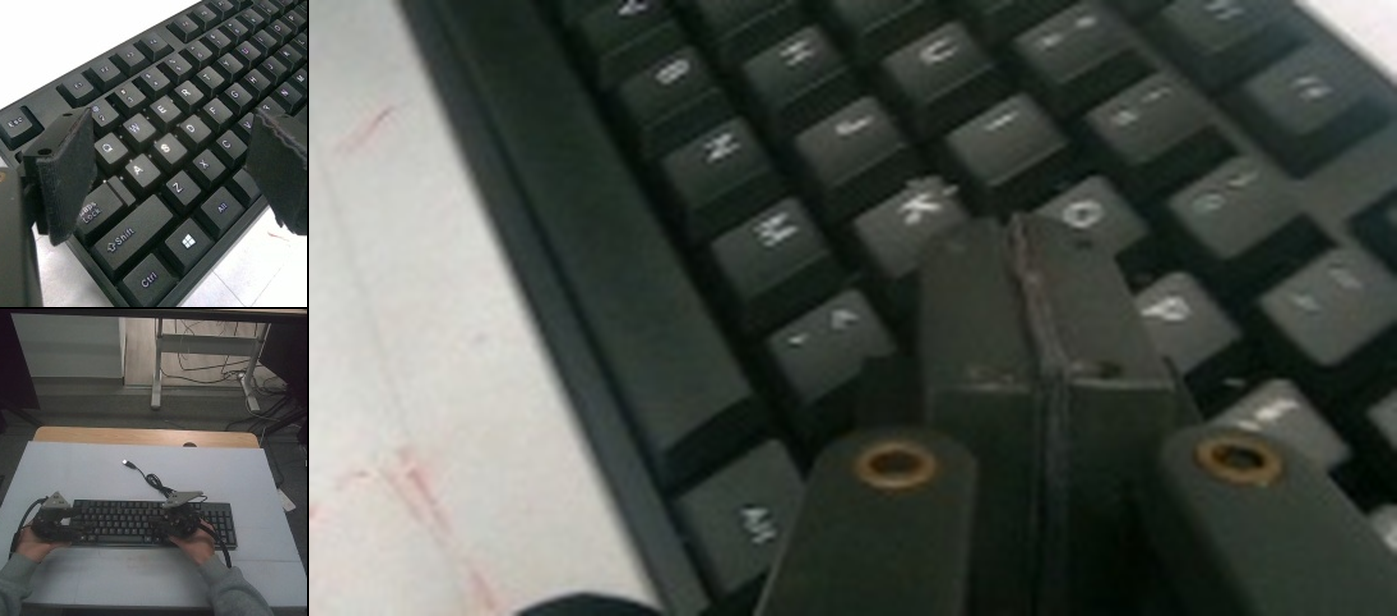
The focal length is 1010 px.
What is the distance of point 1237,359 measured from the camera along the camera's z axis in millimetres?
126

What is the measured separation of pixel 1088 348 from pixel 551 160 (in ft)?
0.364

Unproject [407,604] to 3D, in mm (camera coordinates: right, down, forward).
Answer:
(-64, 42, 151)

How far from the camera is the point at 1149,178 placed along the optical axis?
0.140 m

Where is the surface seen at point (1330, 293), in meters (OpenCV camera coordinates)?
(0.061, -0.002, 0.126)

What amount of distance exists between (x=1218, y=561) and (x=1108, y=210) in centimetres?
8.4

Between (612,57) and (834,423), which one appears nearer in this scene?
(834,423)

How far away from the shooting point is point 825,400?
0.134 metres

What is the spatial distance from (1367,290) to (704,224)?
0.092 m

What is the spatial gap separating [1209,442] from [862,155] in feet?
0.291

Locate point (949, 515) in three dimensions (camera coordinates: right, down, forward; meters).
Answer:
(0.006, 0.013, 0.066)

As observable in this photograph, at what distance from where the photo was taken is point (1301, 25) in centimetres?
15.0

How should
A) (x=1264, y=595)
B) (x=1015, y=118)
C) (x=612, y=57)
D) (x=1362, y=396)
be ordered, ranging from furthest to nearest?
(x=612, y=57), (x=1015, y=118), (x=1362, y=396), (x=1264, y=595)

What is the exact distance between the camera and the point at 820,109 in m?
0.157

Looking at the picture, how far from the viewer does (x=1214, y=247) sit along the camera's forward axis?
132 mm

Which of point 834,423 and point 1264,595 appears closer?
point 1264,595

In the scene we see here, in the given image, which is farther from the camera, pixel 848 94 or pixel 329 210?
pixel 329 210

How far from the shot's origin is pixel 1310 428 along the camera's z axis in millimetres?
119

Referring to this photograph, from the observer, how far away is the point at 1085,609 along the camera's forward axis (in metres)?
0.080

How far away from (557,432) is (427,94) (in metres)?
0.083

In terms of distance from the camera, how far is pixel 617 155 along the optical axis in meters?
0.163

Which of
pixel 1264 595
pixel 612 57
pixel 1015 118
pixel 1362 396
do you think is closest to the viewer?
pixel 1264 595

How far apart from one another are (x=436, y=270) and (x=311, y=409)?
2.9 centimetres
